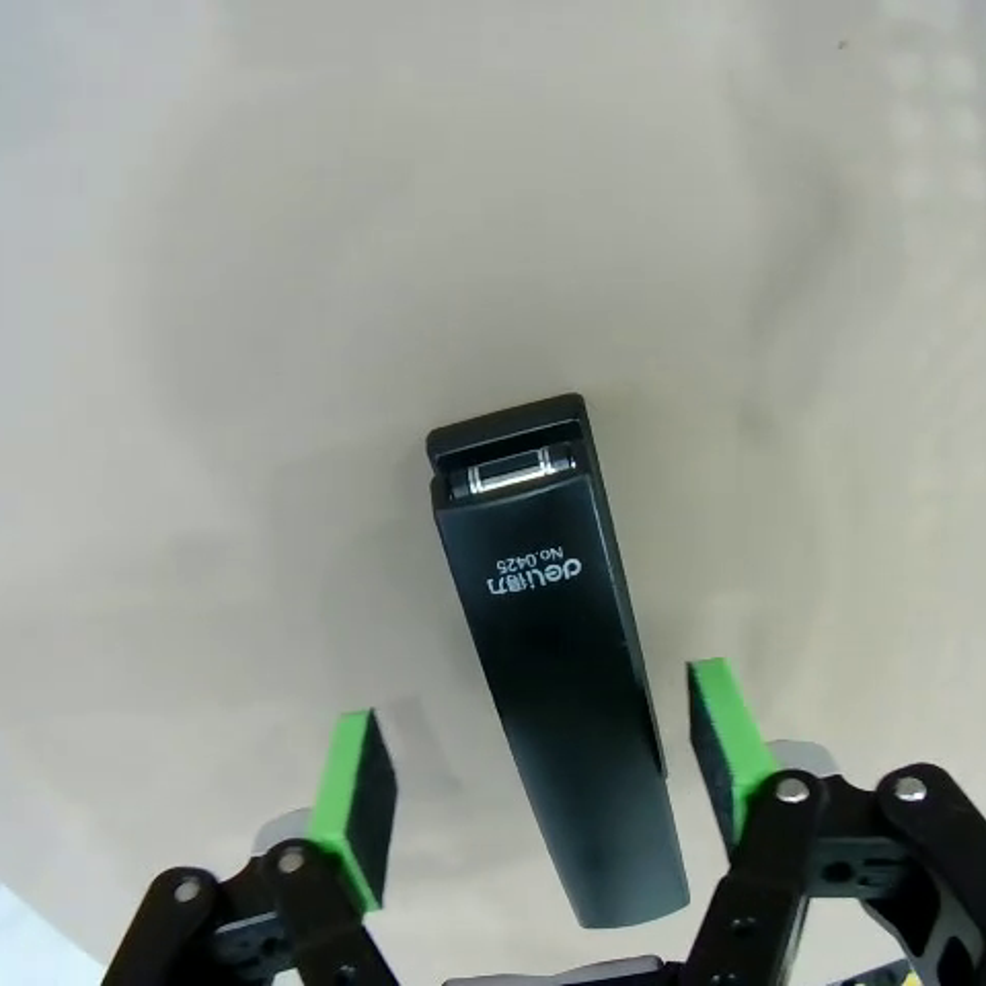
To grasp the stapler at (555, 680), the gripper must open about 2.9 centimeters.
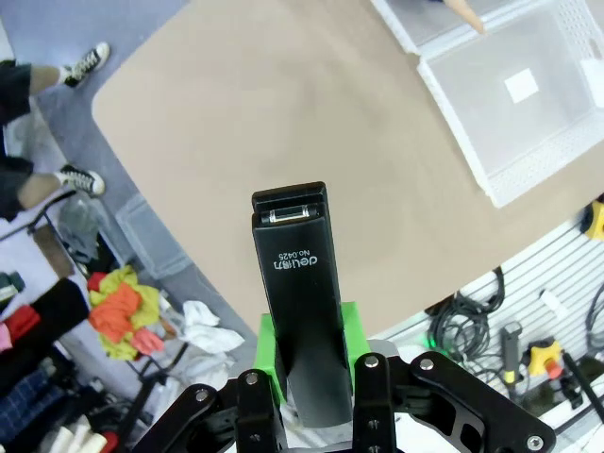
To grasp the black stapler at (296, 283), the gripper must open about 2.8 centimeters.
